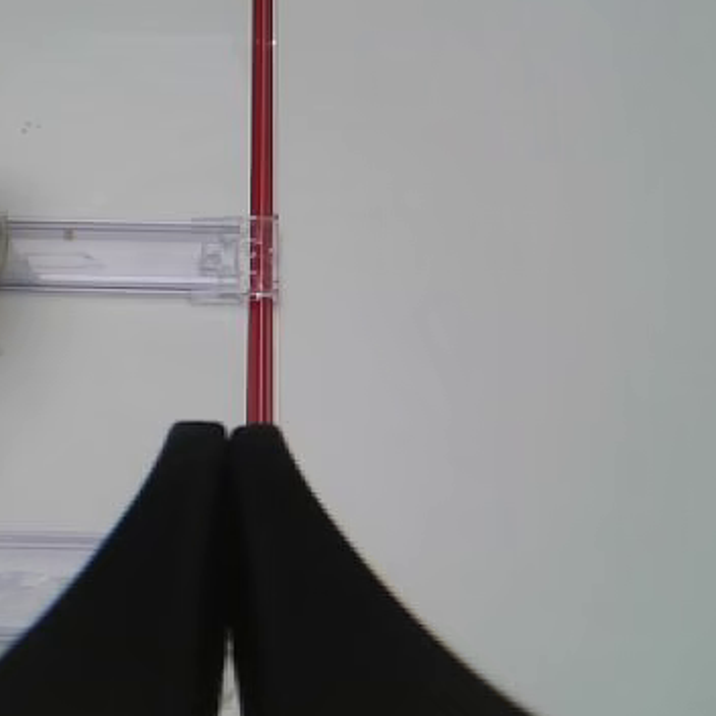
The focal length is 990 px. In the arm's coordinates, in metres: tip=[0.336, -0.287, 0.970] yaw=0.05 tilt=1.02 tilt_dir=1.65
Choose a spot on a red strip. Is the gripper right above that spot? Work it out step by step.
Red strip: at (261, 155)
Spot straight below the gripper: below the image
Error right in the image: about 0.006 m
Error up in the image: about 0.246 m
Image right, in the arm's axes = (cos(yaw), sin(yaw)) = (cos(0.05), sin(0.05)) = (0.999, 0.050)
Image up, in the arm's axes = (-sin(yaw), cos(yaw)) = (-0.050, 0.999)
Move = error right * image right + error up * image up = 0.006 * (0.999, 0.050) + 0.246 * (-0.050, 0.999) = (-0.006, 0.246) m
Target = tip + move = (0.336, -0.287) + (-0.006, 0.246) = (0.330, -0.041) m
Distance to move = sqrt((-0.006)^2 + 0.246^2) = 0.246 m
Lined up (within 0.02 m)? 0.246 >= 0.02, so no
